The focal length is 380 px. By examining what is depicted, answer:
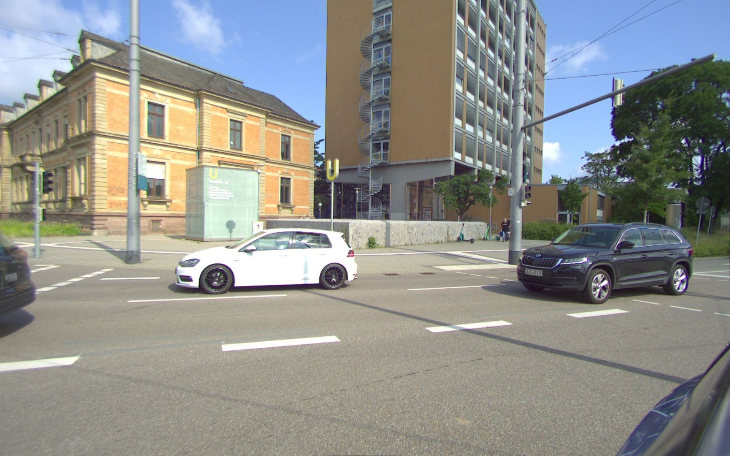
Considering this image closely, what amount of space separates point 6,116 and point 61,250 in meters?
43.2

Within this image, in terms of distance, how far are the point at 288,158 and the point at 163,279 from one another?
2892 cm

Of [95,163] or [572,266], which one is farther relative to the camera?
[95,163]

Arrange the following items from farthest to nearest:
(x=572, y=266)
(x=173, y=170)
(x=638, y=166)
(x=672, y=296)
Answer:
(x=173, y=170), (x=638, y=166), (x=672, y=296), (x=572, y=266)

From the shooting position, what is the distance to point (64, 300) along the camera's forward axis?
273 inches

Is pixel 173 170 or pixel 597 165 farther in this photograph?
pixel 597 165

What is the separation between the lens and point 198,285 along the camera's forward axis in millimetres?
7870

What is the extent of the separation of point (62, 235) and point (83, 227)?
1.93 meters

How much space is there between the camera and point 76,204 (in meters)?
26.1

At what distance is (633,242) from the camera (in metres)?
8.10

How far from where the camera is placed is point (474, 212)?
1636 inches

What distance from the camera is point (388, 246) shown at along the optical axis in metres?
20.2

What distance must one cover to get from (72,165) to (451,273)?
92.7 feet

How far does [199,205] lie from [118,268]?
9390mm

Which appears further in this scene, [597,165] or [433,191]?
[597,165]

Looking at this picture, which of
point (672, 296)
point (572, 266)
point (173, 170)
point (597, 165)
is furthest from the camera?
point (597, 165)

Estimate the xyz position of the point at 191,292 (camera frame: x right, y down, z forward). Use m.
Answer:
(-3.63, 1.42, 8.11)

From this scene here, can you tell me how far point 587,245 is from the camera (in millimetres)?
8183

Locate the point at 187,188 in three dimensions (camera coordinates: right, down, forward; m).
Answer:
(-10.17, -2.02, 22.27)

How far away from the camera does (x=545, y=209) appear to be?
125ft

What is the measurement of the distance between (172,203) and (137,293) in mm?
23237

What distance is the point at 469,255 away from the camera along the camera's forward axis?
1706 cm

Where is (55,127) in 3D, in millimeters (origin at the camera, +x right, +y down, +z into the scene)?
(-25654, -7785, 31758)
